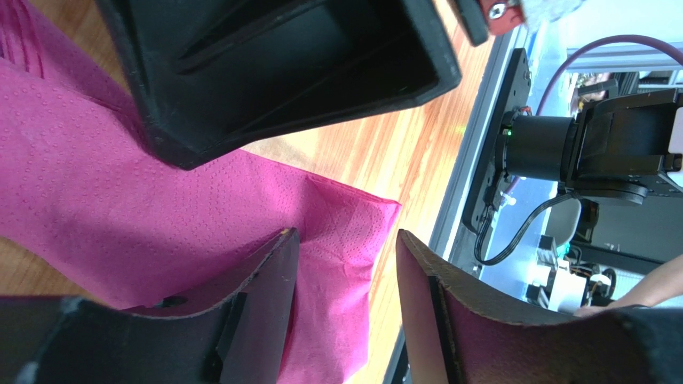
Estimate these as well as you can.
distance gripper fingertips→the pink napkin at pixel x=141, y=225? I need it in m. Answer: 0.077 meters.
